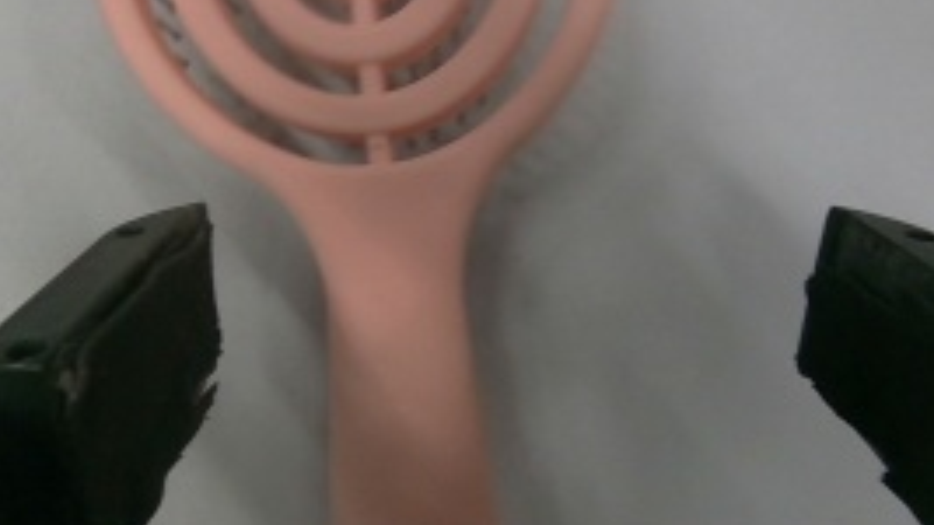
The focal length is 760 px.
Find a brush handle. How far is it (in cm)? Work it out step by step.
Location: (414, 523)
Endpoints: (328, 413), (478, 400)
Span in pixels = √((478 - 328)² + (413 - 400)²) = 151 px
Real span ≈ 2.1 cm
Distance from the camera = focal length × real span / span in pixels = 760 × 2.1 / 151 = 10.6 cm
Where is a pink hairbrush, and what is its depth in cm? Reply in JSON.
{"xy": [358, 61], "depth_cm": 10.5}
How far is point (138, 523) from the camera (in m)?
0.07
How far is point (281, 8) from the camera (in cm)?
10.4
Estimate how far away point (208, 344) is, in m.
0.09
